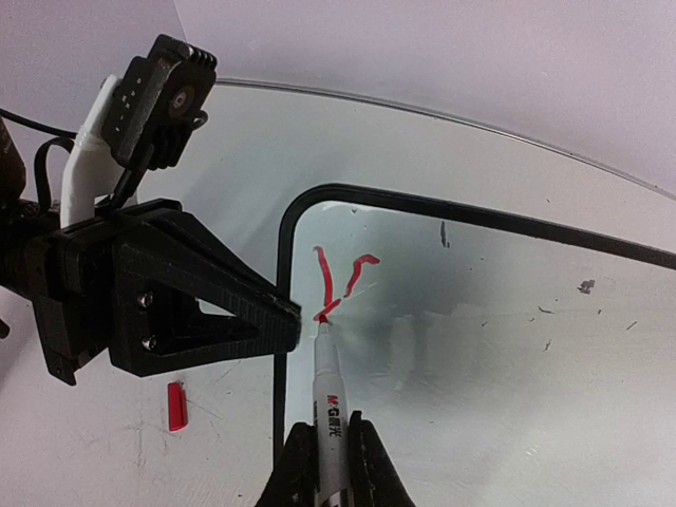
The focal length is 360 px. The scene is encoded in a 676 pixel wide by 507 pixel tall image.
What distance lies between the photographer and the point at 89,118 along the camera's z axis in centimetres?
11.9

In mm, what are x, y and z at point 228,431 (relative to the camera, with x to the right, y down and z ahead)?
(-82, 143, 264)

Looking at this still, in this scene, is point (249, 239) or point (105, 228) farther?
point (249, 239)

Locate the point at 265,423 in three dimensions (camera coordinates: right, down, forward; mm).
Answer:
(-52, 134, 267)

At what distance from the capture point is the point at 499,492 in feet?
0.520

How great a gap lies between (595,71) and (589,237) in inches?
15.63

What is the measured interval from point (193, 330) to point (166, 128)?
0.287 ft

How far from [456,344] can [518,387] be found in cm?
3.6

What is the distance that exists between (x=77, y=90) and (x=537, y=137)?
27.96 inches

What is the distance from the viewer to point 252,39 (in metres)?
0.540

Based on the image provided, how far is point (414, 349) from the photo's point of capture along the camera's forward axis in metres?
0.140

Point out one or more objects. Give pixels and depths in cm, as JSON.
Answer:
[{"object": "white marker", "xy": [330, 396], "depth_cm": 9.8}]

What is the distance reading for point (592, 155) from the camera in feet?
1.376

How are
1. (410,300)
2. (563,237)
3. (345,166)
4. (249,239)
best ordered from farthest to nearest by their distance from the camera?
(345,166) → (249,239) → (410,300) → (563,237)

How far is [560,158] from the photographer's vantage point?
40.8cm

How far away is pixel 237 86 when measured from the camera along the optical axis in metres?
0.612

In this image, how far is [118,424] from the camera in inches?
10.60

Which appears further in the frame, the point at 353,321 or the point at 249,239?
the point at 249,239
